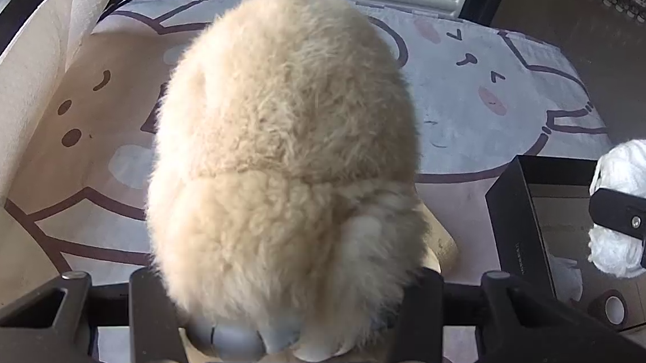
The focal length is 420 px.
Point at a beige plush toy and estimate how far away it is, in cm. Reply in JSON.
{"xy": [288, 226], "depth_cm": 8.7}
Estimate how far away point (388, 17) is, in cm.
56.3
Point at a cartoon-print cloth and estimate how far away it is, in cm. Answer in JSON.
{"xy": [493, 95], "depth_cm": 50.1}
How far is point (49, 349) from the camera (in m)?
0.060
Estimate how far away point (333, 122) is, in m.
0.094
